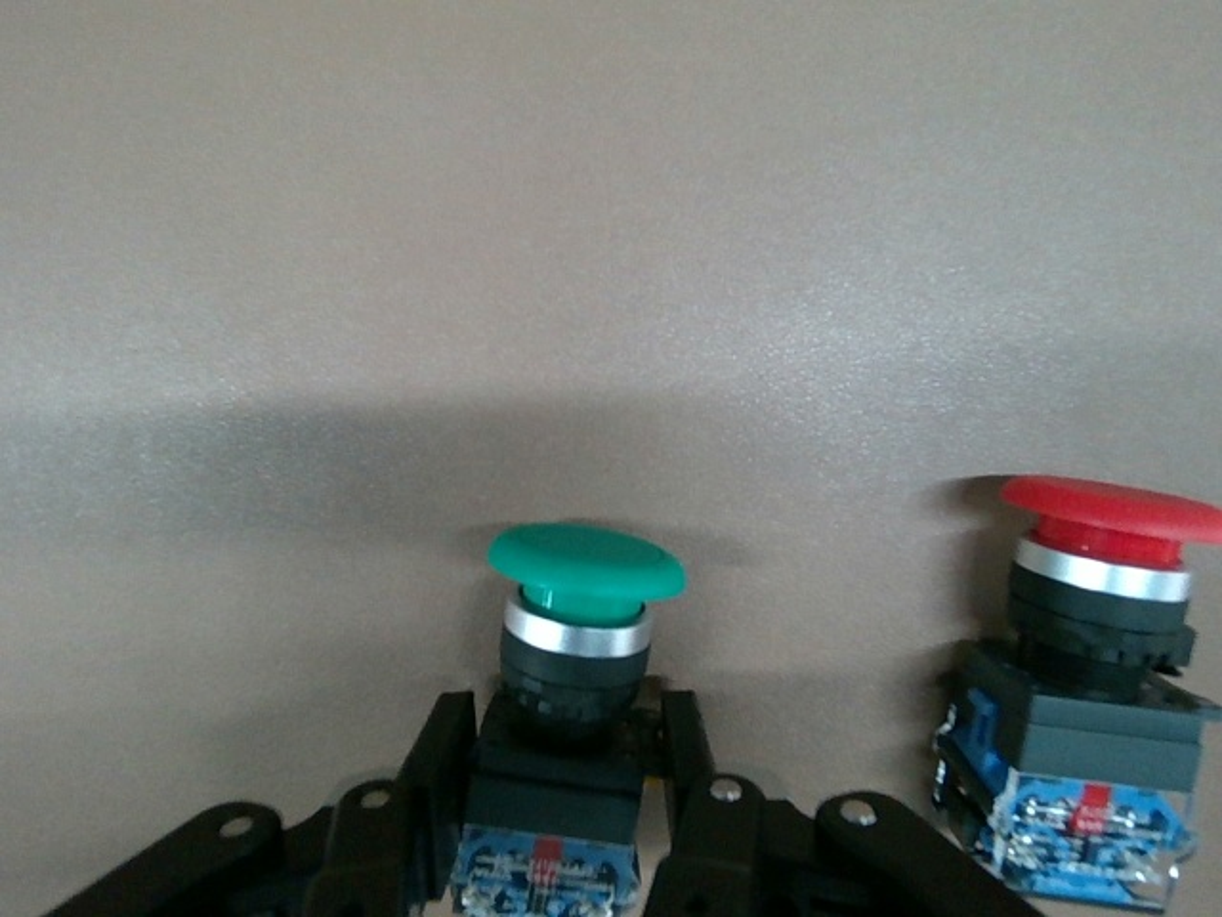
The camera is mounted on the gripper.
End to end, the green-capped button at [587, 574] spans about 3.3 centimetres.
